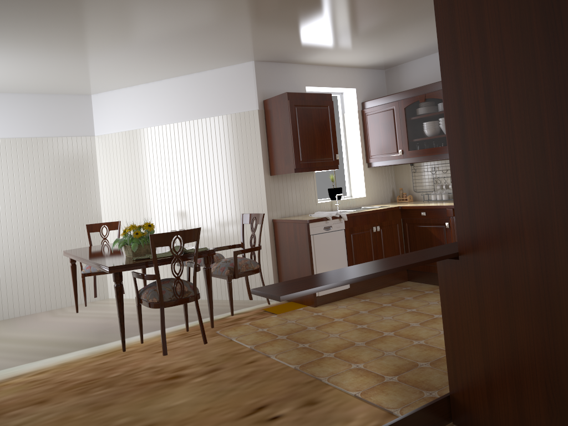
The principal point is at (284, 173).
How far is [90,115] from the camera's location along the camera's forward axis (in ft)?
19.3

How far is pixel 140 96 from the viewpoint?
18.4 ft

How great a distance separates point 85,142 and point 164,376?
3.51m

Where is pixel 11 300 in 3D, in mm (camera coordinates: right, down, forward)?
(-2945, 1374, 5298)

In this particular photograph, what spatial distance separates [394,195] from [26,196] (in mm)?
4248

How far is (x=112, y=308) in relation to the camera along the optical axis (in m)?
5.29

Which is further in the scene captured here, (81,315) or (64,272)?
(64,272)

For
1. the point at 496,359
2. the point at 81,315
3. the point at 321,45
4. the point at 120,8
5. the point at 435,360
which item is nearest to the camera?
the point at 496,359

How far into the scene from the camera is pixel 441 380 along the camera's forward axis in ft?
8.93

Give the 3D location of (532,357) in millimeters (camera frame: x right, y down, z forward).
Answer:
(969, 716, 1910)

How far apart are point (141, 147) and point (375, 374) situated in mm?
3776

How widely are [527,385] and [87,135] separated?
5.29 metres

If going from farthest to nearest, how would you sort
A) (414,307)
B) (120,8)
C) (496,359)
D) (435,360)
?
(414,307)
(120,8)
(435,360)
(496,359)

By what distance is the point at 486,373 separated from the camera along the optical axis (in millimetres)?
2085

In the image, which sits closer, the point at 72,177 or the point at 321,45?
the point at 321,45

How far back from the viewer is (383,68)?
19.6ft

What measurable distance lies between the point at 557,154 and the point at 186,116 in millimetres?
4178

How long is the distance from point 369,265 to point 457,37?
40.9 inches

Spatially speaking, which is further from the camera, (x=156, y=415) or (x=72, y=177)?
(x=72, y=177)

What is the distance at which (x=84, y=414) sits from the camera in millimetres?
2740

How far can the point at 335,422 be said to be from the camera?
2379mm

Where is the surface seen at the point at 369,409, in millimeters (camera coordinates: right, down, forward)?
(434, 1193, 2481)

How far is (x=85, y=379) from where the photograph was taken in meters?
3.28
